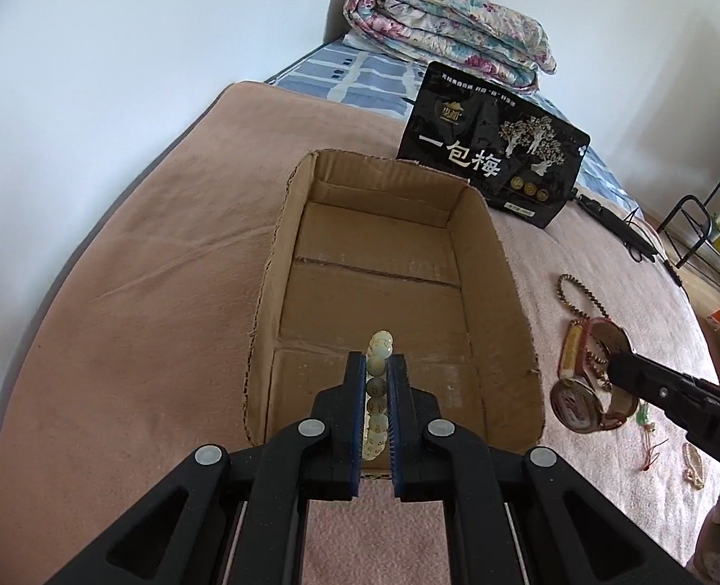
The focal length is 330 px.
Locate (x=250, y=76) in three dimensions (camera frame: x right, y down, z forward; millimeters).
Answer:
(-211, -401, 502)

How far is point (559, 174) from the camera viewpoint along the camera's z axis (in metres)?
0.357

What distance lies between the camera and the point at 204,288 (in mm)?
243

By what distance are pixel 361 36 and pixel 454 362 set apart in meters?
1.063

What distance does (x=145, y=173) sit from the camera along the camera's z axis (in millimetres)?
311

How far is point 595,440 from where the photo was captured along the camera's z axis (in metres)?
0.229

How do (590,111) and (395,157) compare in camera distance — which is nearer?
(395,157)

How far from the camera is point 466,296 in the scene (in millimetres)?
287

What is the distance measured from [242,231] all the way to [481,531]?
28.9 centimetres

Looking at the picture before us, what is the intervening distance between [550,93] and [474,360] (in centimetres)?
169.4

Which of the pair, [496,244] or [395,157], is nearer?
[496,244]

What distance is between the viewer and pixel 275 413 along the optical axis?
0.196 meters

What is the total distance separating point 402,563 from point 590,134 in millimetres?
2024

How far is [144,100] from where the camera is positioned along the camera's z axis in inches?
10.37

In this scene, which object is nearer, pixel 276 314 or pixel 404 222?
pixel 276 314

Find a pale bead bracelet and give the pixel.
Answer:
(379, 353)

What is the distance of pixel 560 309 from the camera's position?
0.321 meters

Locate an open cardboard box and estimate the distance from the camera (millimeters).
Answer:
(512, 294), 232 millimeters

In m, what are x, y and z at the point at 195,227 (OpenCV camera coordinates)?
(-0.152, -0.059, 0.276)
